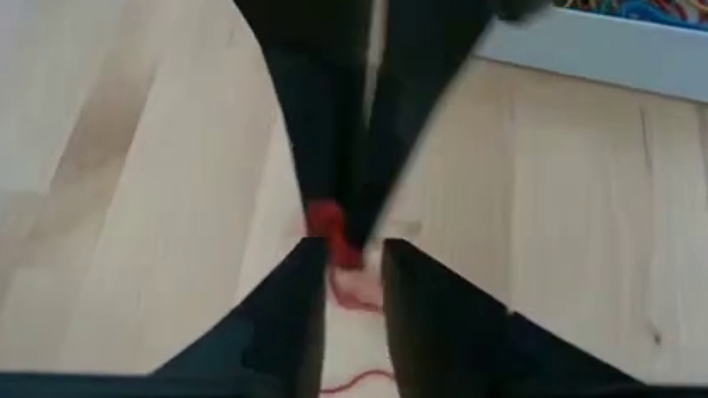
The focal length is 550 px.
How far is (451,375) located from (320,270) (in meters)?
0.03

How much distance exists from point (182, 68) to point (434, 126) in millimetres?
175

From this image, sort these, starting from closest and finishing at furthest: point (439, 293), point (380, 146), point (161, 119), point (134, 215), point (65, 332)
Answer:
point (439, 293) < point (380, 146) < point (65, 332) < point (134, 215) < point (161, 119)

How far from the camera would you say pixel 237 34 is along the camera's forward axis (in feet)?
1.22

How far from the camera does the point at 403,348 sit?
0.09m

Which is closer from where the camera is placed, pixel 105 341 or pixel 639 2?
pixel 105 341

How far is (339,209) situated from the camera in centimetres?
12.7

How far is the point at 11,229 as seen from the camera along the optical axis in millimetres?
323

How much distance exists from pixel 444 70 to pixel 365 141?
25mm

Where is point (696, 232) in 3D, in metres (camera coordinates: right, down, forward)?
(0.169, 0.016, 0.296)

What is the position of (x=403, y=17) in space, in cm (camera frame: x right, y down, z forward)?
(0.9, -3.5, 10.6)

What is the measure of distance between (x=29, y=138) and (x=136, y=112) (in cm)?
7.8

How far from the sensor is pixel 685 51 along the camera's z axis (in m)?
0.29

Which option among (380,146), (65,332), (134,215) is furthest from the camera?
(134,215)

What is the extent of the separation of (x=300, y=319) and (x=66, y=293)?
285 mm

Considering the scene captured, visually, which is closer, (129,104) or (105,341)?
(105,341)

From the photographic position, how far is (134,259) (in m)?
0.31

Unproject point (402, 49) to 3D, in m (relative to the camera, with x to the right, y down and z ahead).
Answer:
(0.009, -0.030, 0.109)

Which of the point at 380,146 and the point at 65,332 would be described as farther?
the point at 65,332

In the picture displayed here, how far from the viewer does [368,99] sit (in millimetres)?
129

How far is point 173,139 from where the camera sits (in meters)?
0.34

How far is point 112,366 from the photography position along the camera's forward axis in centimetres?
28.6

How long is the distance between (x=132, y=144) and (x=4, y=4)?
20.0cm
